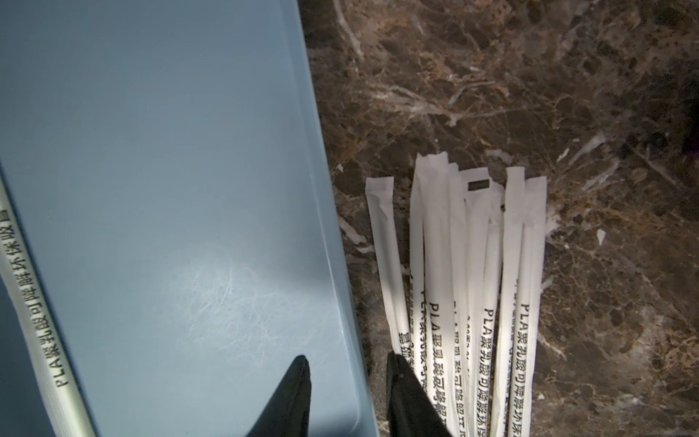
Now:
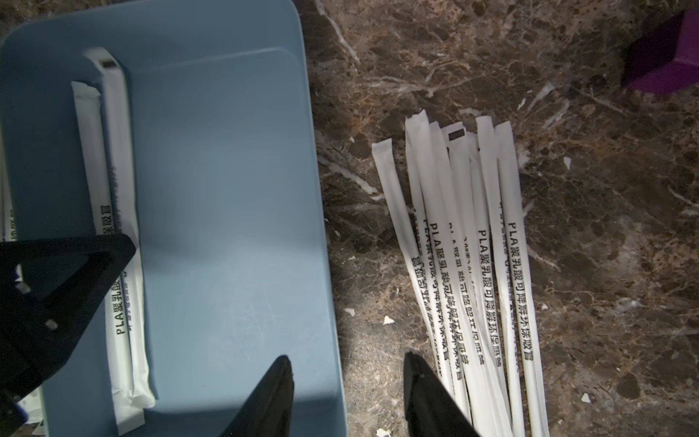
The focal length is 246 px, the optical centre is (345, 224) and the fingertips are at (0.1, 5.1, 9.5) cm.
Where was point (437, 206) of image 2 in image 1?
[442, 277]
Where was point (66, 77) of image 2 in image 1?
out of view
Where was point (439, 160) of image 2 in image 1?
[453, 217]
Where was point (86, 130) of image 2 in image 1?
out of view
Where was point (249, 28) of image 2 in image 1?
out of view
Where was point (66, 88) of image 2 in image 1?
out of view
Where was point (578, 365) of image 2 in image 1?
out of view
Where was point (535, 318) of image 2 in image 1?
[530, 411]
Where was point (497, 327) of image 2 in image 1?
[486, 420]
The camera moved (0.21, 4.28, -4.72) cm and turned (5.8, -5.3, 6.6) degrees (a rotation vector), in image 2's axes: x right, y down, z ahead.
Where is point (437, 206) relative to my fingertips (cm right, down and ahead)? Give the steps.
In image 1: (442, 277)
Lens distortion: small
Without the rotation = (442, 277) rotated by (-5.8, 5.3, -6.6) degrees = (480, 293)
Disparity in y = 293 - 206 = 87 px
Pixels from centre = 293 - 224 = 69 px
Depth = (focal length * move down - pixels from centre * move ahead) / disparity = (246 * 4.28 - 69 * (-4.72)) / 87 = (1052.88 - (-325.68)) / 87 = 1378.56 / 87 = 15.8 cm
Right of the camera = (x - centre x) * depth / focal length = (437 - 345) * 15.8 / 246 = 5.9 cm
Down from the camera = (y - centre y) * depth / focal length = (206 - 224) * 15.8 / 246 = -1.2 cm
Offset = (right, down, depth) - fingertips = (5.9, -1.2, 15.8) - (0.1, 5.1, 9.5) = (5.8, -6.3, 6.3) cm
Between the fingers? no
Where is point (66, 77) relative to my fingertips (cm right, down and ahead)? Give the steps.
In image 1: out of view, so can't triangulate
Depth ≈ 16.7 cm
Right of the camera ≈ -19.0 cm
Down from the camera ≈ -9.4 cm
Offset = (right, down, depth) - fingertips = (-19.0, -9.4, 16.7) - (0.1, 5.1, 9.5) = (-19.1, -14.5, 7.2) cm
Between the fingers? no
